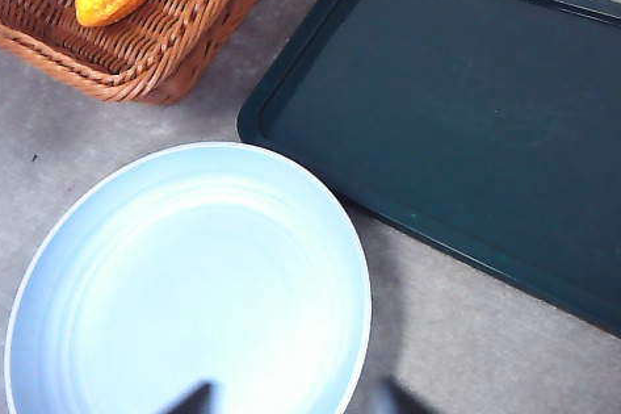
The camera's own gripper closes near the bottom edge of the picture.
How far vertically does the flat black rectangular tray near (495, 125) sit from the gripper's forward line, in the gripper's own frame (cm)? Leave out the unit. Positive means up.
+2.3
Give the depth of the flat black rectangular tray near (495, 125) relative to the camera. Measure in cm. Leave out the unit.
30.7
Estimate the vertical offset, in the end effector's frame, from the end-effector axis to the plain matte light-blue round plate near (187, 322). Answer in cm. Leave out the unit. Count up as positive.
-7.7
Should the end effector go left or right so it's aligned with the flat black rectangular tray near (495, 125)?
right
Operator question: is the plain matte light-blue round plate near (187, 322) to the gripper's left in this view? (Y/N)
Y.
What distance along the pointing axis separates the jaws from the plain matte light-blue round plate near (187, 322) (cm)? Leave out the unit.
18.0
